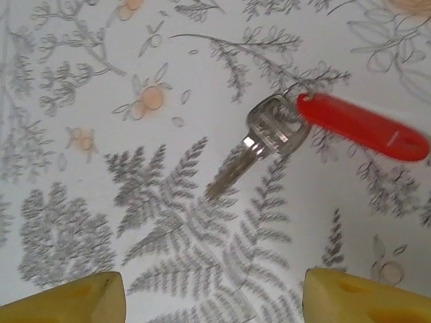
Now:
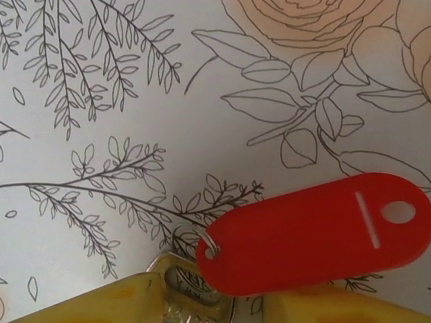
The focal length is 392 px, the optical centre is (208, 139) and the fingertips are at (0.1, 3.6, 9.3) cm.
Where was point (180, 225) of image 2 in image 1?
[292, 84]
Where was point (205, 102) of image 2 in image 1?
[337, 22]
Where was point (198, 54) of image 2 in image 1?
out of view
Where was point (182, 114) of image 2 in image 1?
[321, 25]
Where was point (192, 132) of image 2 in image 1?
[322, 36]
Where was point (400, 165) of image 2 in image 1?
out of view
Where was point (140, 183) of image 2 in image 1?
[279, 55]
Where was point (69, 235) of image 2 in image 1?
[222, 72]
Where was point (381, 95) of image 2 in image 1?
out of view
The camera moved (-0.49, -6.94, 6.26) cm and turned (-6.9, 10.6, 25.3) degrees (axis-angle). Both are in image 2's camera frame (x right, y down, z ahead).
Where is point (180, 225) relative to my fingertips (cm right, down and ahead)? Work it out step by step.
Same point in image 1: (292, 84)
Lens distortion: small
Corrected for the turn = (292, 84) rotated by (6.9, -10.6, -25.3) degrees = (180, 22)
Shift in y = 22 − 225 = -203 px
Pixels from centre = 22 − 139 = -117 px
Depth = (focal length × move down − pixels from centre × move ahead) / shift = (392 × (-6.94) − (-117) × 6.26) / (-203) = (-2720.48 − (-732.42)) / (-203) = -1988.06 / (-203) = 9.8 cm
Right of the camera = (x − centre x) × depth / focal length = (180 − 208) × 9.8 / 392 = -0.7 cm
Down from the camera = (y − centre y) × depth / focal length = (225 − 139) × 9.8 / 392 = 2.2 cm
From the fingertips = (right, down, depth) − fingertips = (-0.7, 2.2, 9.8) − (0.1, 3.6, 9.3) = (-0.8, -1.4, 0.5) cm
If I closed now, would that point be between the fingertips? maybe
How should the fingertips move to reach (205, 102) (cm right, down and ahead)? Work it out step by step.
Same point in image 1: (337, 22)
Lens distortion: small
Corrected for the turn = (337, 22) rotated by (6.9, -10.6, -25.3) degrees = (194, -56)
Shift in y = -56 − 102 = -158 px
Pixels from centre = -56 − 139 = -195 px
Depth = (focal length × move down − pixels from centre × move ahead) / shift = (392 × (-6.94) − (-195) × 6.26) / (-158) = (-2720.48 − (-1220.7)) / (-158) = -1499.78 / (-158) = 9.5 cm
Right of the camera = (x − centre x) × depth / focal length = (205 − 208) × 9.5 / 392 = -0.1 cm
Down from the camera = (y − centre y) × depth / focal length = (102 − 139) × 9.5 / 392 = -0.9 cm
From the fingertips = (right, down, depth) − fingertips = (-0.1, -0.9, 9.5) − (0.1, 3.6, 9.3) = (-0.2, -4.5, 0.2) cm
If I closed now, would that point be between the fingertips? no
